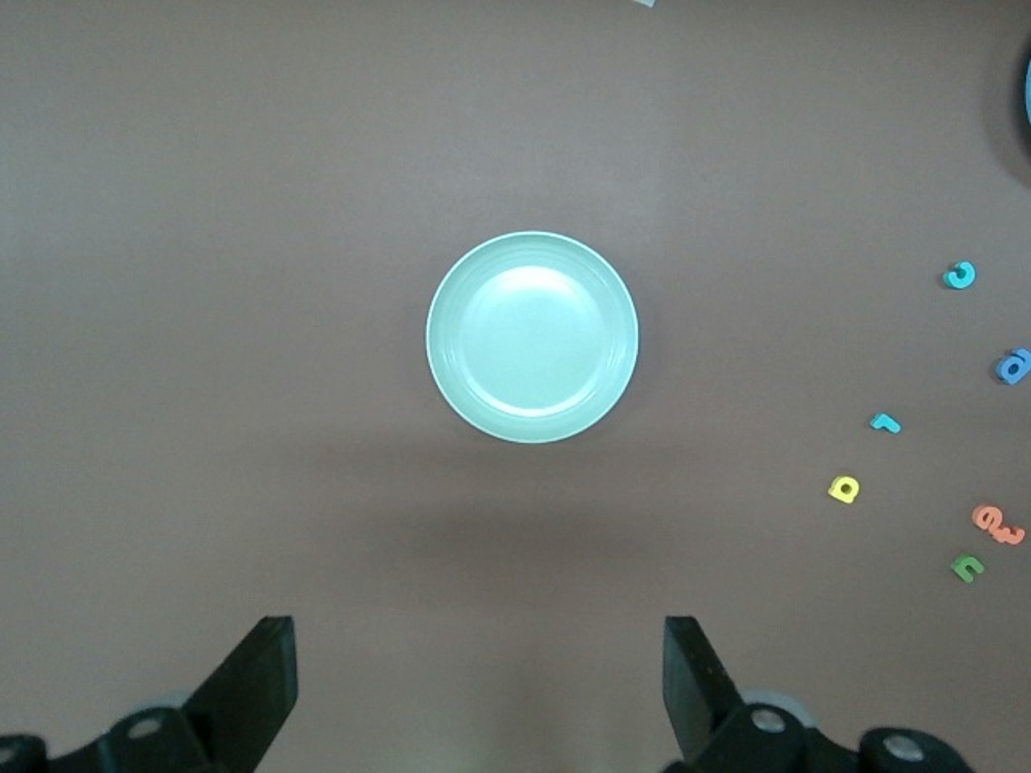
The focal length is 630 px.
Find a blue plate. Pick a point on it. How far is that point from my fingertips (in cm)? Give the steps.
Where the fingertips would meet: at (481, 629), depth ≈ 16.4 cm
Blue plate: at (532, 326), depth ≈ 59.8 cm
Forward = object depth - fingertip depth = 59.8 - 16.4 = 43.4 cm
Right of the fingertips ≈ 2.2 cm
Down from the fingertips ≈ -12.7 cm
Total distance = √(forward² + right² + down²) = √(43.4² + 2.2² + (-12.7)²) = 45.3 cm
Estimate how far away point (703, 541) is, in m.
0.64
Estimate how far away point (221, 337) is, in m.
0.61
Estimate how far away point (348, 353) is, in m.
0.61
